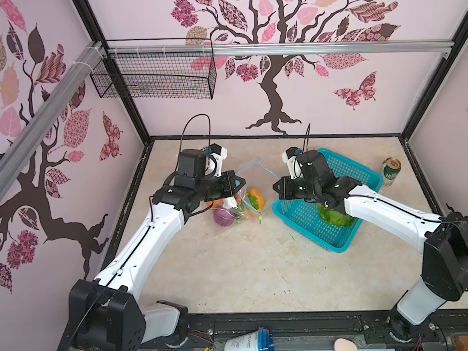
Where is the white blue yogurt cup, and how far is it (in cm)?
(255, 350), 65.6 cm
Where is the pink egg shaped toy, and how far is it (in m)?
(345, 348), 0.721 m
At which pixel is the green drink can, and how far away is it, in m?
(390, 167), 0.986 m
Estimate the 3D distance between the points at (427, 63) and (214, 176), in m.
0.919
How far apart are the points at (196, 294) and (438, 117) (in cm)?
111.0
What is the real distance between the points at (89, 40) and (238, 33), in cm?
48.2
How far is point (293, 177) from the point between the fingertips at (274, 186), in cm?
10.3
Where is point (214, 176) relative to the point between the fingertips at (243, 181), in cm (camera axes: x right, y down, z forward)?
-6.3, -1.9, -10.8
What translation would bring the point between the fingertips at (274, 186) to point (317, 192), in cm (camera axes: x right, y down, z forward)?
9.8, -0.4, -19.6
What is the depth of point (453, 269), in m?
0.450
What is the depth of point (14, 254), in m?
0.624
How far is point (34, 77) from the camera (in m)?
0.671
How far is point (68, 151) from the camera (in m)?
0.793
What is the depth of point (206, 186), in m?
0.670
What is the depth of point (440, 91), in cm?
105.2
